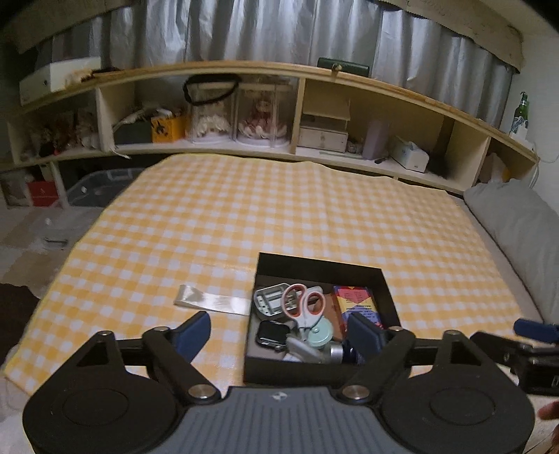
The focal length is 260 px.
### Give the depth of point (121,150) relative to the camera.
The depth is 770 mm.

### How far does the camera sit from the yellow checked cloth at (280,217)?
Its depth is about 565 mm.

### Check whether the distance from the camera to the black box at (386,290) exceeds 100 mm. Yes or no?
Yes

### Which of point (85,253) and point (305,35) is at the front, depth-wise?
Point (85,253).

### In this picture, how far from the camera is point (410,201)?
I'd estimate 690 mm.

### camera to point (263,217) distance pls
It's about 553 mm away.

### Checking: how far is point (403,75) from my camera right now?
Around 795 mm.

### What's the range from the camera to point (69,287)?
334 mm.

